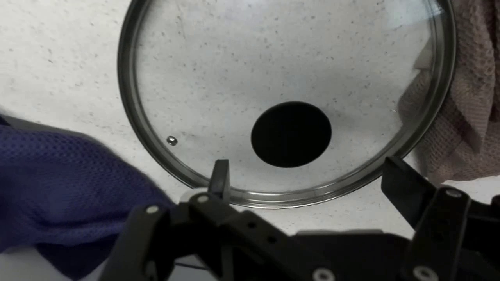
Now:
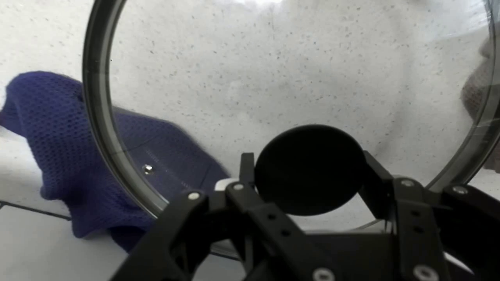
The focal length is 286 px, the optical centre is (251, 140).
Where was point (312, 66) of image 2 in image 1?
[231, 79]
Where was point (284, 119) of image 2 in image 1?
[208, 132]
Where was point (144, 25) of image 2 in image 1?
[36, 31]
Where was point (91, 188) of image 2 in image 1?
[1, 204]
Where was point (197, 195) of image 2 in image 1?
on the gripper
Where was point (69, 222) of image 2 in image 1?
out of view
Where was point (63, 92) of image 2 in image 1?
out of view
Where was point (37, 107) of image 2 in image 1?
out of view
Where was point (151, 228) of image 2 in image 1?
on the gripper
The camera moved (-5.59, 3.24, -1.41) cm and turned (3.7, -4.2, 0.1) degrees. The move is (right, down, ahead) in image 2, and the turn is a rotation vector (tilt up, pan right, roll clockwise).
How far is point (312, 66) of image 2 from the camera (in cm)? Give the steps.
In image 1: (231, 79)
Lens distortion: small
With the camera's turn undone = (231, 79) rotated by (-3.7, 4.2, -0.1) degrees = (252, 98)
Shift in x = 252 - 312 = -60 px
Pixels from centre = 252 - 251 = 1 px
Depth = (focal length · move right - pixels from centre · move ahead) / shift = (286 · (-5.59) - 1 · (-1.41)) / (-60) = (-1598.74 - (-1.41)) / (-60) = -1597.33 / (-60) = 26.6 cm
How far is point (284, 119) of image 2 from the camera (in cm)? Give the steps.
In image 1: (208, 132)
Lens distortion: small
With the camera's turn undone = (208, 132) rotated by (-3.7, 4.2, -0.1) degrees = (229, 151)
Shift in x = 229 - 284 = -55 px
Pixels from centre = 229 - 251 = -22 px
Depth = (focal length · move right - pixels from centre · move ahead) / shift = (286 · (-5.59) - (-22) · (-1.41)) / (-55) = (-1598.74 - 31.02) / (-55) = -1629.76 / (-55) = 29.6 cm
